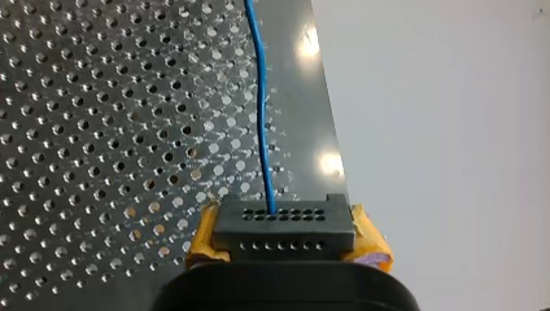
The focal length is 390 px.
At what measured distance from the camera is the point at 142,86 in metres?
0.332

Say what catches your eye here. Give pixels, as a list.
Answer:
- blue cable (263, 117)
- connector (283, 230)

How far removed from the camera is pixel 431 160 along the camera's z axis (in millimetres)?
394

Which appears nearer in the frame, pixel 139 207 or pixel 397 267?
pixel 139 207

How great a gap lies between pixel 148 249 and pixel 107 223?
4.1 centimetres

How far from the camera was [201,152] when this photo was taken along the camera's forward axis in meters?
0.340

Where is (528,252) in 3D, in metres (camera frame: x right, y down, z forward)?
(0.274, 0.093, 0.427)

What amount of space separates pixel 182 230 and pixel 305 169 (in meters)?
0.122

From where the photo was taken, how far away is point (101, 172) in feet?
1.077

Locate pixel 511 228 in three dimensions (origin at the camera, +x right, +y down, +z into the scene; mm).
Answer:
(251, 67, 420)

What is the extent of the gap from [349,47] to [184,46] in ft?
0.497

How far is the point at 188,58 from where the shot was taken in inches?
13.29

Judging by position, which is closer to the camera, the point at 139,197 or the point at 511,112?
the point at 139,197

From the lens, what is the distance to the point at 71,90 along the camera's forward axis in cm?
32.3

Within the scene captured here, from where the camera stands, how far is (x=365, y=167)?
380mm

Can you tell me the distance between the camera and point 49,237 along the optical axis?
0.323 m

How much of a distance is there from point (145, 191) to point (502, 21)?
15.07 inches
